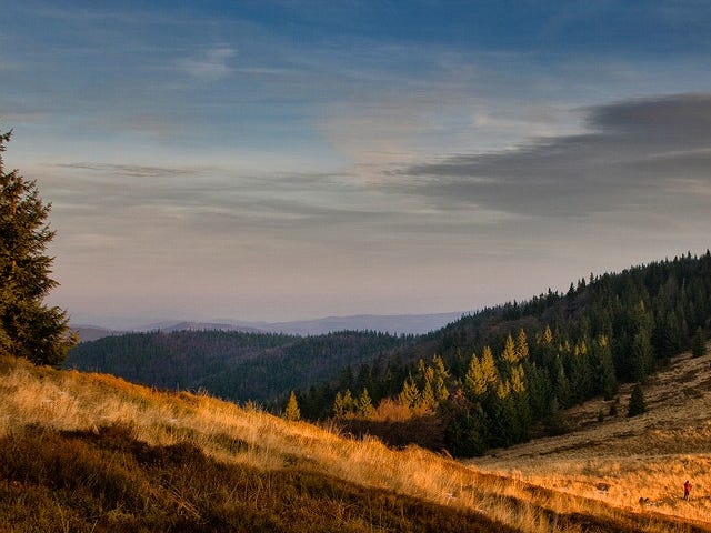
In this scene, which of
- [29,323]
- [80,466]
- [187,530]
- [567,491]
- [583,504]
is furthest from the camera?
[29,323]

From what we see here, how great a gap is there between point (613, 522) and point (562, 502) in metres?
2.51

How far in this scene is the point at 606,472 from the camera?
32173 millimetres

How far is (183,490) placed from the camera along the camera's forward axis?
818 centimetres

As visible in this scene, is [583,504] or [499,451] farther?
[499,451]

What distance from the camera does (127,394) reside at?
20858mm

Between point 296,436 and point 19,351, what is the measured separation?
1703 centimetres

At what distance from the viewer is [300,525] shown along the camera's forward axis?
278 inches

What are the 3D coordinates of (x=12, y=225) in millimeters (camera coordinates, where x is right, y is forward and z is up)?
(-14580, 28685, 1768)

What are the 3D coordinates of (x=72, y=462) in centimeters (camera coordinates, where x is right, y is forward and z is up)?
(-357, 844, -253)

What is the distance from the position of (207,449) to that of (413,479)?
13.4 ft

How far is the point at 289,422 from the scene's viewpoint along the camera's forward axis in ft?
70.0

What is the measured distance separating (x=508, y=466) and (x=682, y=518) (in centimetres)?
2968

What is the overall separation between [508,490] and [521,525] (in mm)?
5131

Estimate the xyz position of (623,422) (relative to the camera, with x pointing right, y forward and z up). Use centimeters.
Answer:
(3243, 6966, -1876)

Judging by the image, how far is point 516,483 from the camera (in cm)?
1634

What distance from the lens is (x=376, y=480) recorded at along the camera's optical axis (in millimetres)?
11796

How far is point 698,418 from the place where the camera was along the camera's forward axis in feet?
183

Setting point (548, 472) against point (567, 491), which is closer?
point (567, 491)

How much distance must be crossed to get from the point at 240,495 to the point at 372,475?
14.5 feet

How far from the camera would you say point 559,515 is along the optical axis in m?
11.2

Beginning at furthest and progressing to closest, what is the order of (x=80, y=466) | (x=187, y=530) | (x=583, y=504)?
(x=583, y=504)
(x=80, y=466)
(x=187, y=530)

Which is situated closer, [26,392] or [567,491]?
[26,392]
